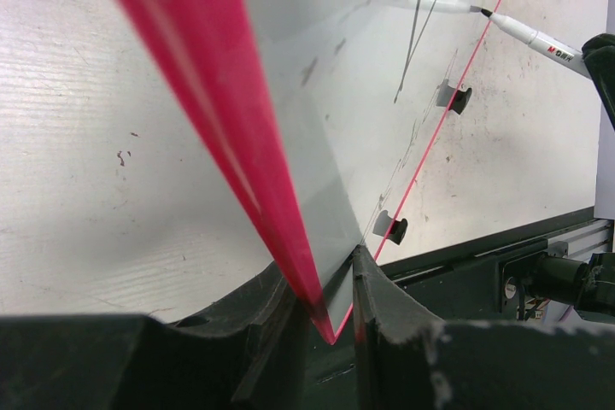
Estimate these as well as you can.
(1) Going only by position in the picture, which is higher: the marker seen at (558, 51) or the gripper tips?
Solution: the marker seen at (558, 51)
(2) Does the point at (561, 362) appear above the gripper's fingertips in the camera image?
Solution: no
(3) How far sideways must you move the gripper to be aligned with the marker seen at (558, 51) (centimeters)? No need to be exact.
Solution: right 13 cm
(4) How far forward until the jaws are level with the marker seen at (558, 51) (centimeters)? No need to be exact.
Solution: 13 cm
